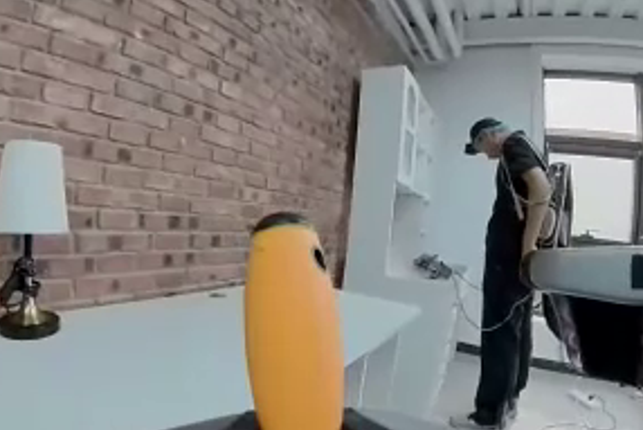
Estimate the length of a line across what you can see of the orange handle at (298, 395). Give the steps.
Actual size ≈ 2.6 cm
Edge pixels: (254, 402), (345, 389)
Size in pixels = √((345 - 254)² + (402 - 389)²) = 92 px
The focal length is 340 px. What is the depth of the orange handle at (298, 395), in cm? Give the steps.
Distance from the camera = focal length · actual size / size in pixels = 340 · 2.6 / 92 = 9.6 cm
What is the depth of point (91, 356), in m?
0.562
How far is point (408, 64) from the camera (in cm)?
287.9
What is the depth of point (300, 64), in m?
1.494
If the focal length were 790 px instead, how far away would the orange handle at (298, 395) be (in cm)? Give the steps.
Distance from the camera = focal length · actual size / size in pixels = 790 · 2.6 / 92 = 22.3 cm
